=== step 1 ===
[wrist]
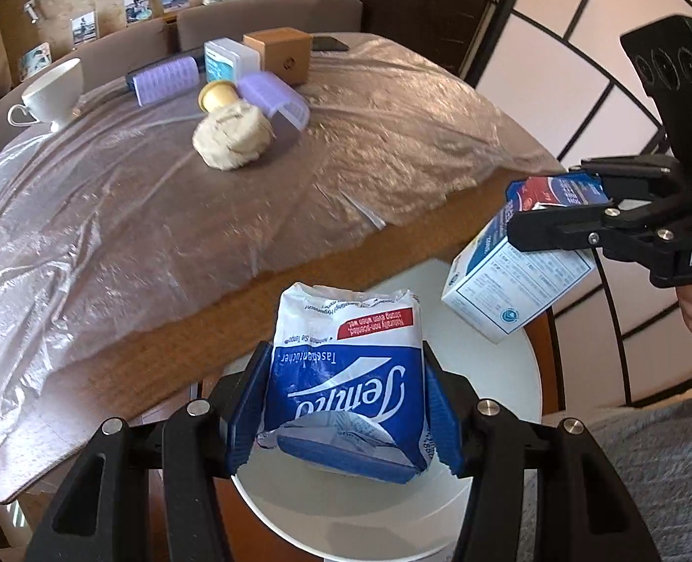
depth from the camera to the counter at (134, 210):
15.9 centimetres
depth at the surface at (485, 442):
6.3 centimetres
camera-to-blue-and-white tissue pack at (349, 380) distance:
8.8 centimetres
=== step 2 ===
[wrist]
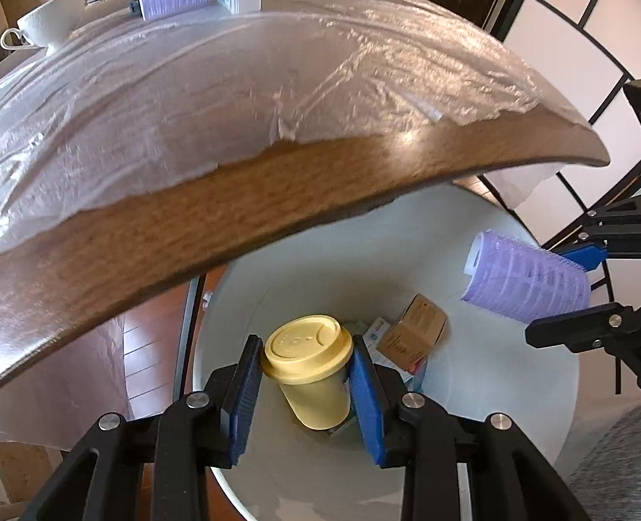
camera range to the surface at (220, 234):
8.2 centimetres
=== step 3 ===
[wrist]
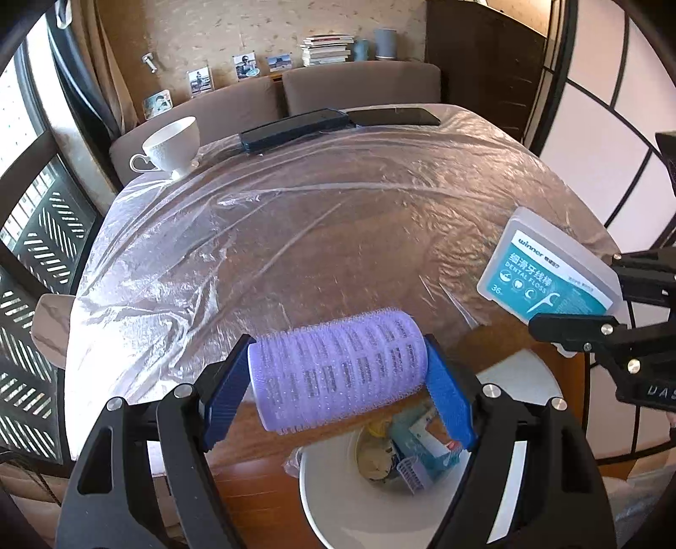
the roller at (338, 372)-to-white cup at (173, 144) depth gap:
15.4 centimetres
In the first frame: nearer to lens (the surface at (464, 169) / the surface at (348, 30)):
The surface at (464, 169)
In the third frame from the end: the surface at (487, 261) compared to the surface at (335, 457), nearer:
The surface at (335, 457)
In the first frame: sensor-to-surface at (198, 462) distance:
5.2 centimetres
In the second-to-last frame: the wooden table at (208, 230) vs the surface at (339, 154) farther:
The surface at (339, 154)
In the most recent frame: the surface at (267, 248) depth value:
20.0 centimetres
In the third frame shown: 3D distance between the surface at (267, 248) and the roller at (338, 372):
14.0 centimetres
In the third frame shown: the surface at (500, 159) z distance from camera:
26.6 centimetres
